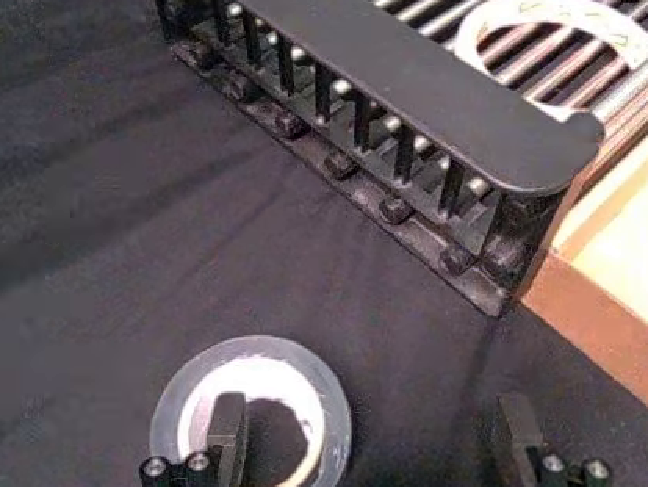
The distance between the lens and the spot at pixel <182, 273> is 24.3cm.
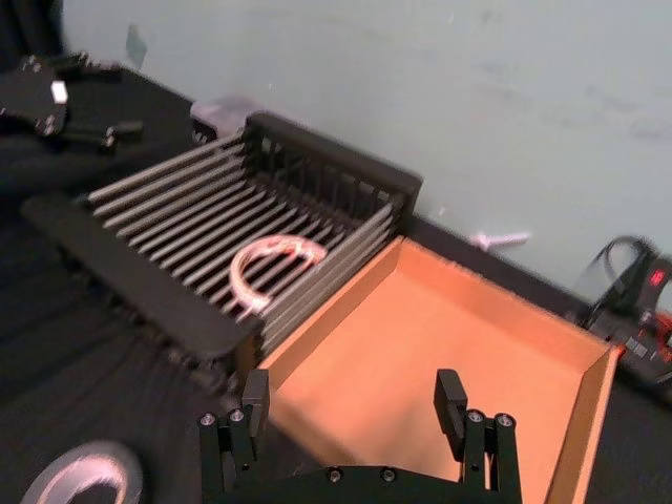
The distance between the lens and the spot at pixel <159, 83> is 75.4cm.
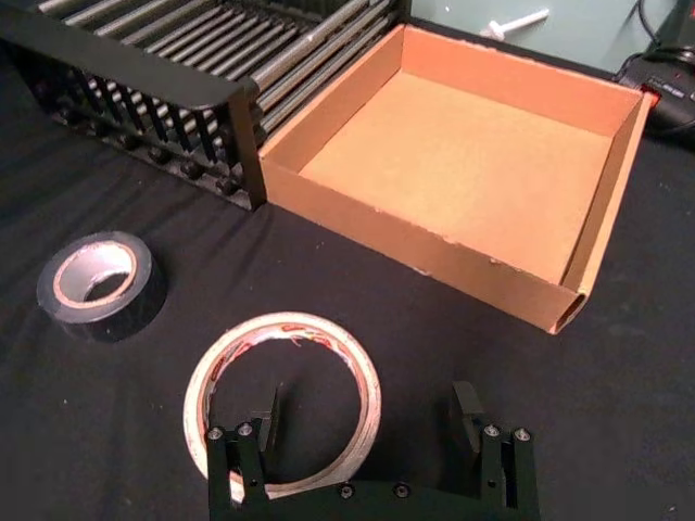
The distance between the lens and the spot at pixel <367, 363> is 21.5cm.
